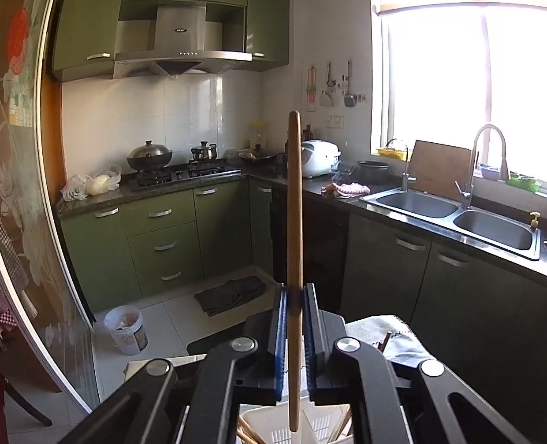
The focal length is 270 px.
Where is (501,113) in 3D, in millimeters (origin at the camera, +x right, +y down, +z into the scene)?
(1154, -571, 936)

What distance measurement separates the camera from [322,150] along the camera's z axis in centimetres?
155.9

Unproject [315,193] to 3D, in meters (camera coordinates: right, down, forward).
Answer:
(0.198, -0.135, 1.276)

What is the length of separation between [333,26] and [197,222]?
167.2 centimetres

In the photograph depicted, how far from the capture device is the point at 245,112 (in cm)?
224.3

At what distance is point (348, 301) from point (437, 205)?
0.64 meters

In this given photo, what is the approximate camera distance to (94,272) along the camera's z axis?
1383mm

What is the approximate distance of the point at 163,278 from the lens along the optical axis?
167.7cm

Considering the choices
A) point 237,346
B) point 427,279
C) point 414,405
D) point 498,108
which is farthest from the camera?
point 498,108

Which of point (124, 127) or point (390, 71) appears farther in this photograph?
point (124, 127)

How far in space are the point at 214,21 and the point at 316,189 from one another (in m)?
1.72

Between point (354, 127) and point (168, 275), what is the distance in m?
1.57

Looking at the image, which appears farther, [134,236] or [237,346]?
[134,236]

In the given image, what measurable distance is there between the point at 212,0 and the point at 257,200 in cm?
149.7

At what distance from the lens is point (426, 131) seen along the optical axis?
1354mm

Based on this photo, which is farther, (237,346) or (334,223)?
(334,223)

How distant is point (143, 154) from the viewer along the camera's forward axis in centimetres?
153.9

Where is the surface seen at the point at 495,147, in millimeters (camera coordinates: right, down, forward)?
(1149, -400, 1030)

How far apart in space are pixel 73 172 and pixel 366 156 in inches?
80.92

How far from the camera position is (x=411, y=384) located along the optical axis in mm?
61

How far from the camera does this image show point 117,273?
1.48 m

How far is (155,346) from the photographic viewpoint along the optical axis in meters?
1.35

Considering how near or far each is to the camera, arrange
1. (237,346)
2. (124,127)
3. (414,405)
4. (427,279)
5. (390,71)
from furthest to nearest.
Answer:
(124,127), (390,71), (427,279), (237,346), (414,405)
